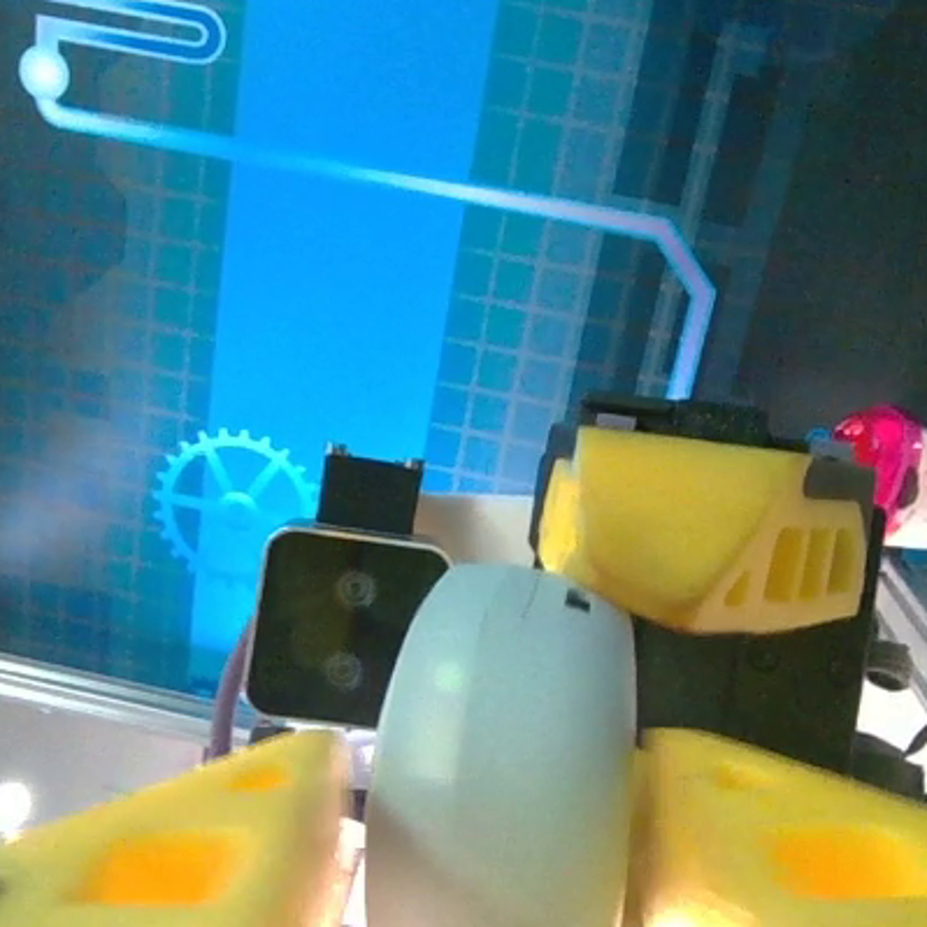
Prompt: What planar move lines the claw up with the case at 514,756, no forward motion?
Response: right by 2 mm / up by 8 mm

